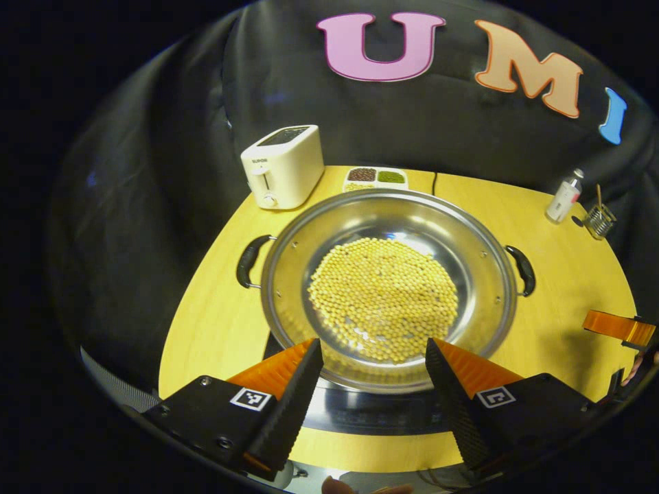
Q1. Which is the far one, the pot at (x=388, y=288) or the white toaster at (x=283, y=166)?
A1. The white toaster.

Q2. Give me the range from the camera to the dark induction cooktop at (x=371, y=412). (Unit: inches)
A2. 7.1 in.

Q3. Which object, the surface at (x=252, y=233) or the surface at (x=370, y=357), has more distance to the camera?
A3. The surface at (x=252, y=233).

Q4. Tell me which of the surface at (x=189, y=226) and the surface at (x=323, y=101) sits nearer to the lens.
A4. The surface at (x=323, y=101).

Q5. Where along the depth axis is the surface at (x=276, y=318), counting from the camera, in inches?
A5. 7.8 in.

Q6. How far is the surface at (x=548, y=307) from me, looking through this camera, in inches?
A6. 8.8 in.

